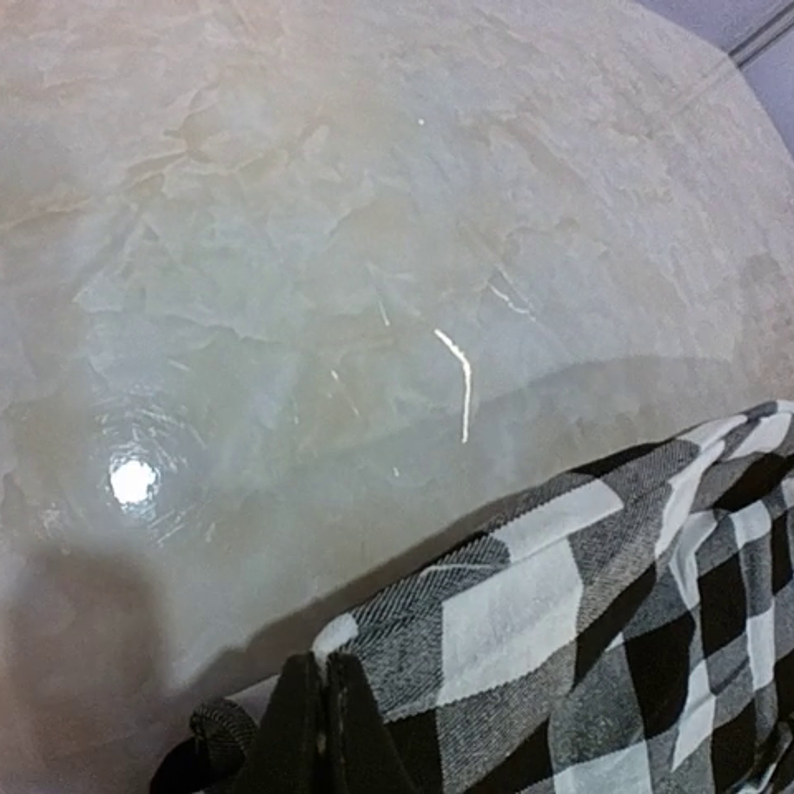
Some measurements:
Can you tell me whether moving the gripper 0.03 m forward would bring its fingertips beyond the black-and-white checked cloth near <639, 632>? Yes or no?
no
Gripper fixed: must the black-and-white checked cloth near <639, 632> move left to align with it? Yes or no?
yes
